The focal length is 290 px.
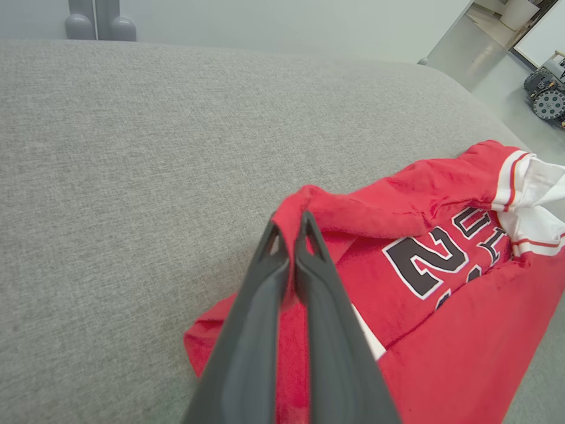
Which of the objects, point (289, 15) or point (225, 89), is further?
point (289, 15)

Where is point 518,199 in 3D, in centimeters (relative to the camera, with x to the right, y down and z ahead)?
(22.4, -1.1, 26.5)

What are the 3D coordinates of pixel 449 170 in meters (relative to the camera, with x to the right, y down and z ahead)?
(0.157, -0.039, 0.264)

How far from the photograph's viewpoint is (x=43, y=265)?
0.128m

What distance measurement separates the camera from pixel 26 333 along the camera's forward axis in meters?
0.114

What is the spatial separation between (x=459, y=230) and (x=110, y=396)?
273mm

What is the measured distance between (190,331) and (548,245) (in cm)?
35.1

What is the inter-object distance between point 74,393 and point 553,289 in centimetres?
37.4

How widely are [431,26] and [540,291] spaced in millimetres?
906

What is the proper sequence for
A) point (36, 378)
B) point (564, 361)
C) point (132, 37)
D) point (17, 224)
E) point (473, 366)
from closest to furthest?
1. point (36, 378)
2. point (17, 224)
3. point (473, 366)
4. point (564, 361)
5. point (132, 37)

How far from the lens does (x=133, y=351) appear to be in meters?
0.125

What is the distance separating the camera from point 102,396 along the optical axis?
11.3 cm

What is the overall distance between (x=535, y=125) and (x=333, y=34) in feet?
6.914

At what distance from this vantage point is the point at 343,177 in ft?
0.763

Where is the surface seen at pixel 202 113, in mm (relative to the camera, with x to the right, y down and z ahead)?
(-61, -76, 218)

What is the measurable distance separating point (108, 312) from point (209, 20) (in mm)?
586

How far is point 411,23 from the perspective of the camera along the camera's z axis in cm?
80.1

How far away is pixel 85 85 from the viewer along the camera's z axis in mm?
196

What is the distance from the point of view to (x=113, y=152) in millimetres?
172

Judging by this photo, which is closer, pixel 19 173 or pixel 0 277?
pixel 0 277

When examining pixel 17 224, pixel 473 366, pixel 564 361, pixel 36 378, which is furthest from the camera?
pixel 564 361

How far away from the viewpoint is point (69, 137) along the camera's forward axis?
0.167 m
